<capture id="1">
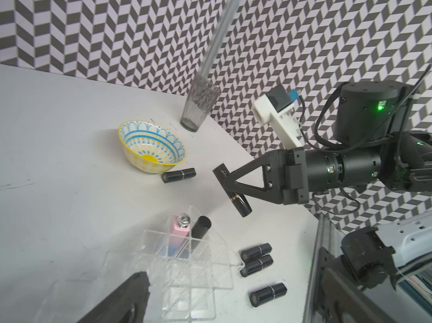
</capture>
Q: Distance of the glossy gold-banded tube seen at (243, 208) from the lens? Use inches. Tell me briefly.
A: Looks like 10.0 inches.
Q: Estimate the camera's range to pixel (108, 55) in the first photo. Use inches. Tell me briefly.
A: Roughly 20.1 inches from the viewpoint.
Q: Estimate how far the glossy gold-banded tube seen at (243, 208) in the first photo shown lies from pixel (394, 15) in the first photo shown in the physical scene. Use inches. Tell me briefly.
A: Roughly 25.3 inches.
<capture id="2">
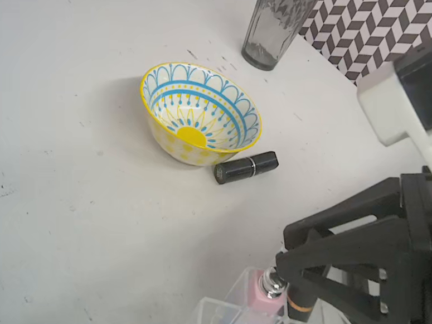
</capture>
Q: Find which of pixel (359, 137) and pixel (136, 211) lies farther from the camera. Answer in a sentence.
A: Pixel (359, 137) is the farther one.
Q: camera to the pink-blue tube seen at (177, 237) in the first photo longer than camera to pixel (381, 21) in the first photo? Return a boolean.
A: False
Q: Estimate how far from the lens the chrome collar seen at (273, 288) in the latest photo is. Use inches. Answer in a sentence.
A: That's 9.3 inches.
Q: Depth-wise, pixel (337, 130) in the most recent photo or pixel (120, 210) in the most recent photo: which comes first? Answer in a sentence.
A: It looks like pixel (120, 210) in the most recent photo is nearer.
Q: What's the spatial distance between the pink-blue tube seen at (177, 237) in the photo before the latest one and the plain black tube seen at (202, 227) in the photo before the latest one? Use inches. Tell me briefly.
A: 1.3 inches or so.
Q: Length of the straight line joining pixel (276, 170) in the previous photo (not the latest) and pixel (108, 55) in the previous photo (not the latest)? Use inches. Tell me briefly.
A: About 20.8 inches apart.
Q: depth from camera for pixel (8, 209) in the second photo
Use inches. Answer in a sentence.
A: I'd say 11.3 inches.
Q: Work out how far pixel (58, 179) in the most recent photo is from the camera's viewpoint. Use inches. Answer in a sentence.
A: The camera is 12.5 inches from pixel (58, 179) in the most recent photo.
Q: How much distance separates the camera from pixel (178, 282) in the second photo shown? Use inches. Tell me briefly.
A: Around 11.7 inches.
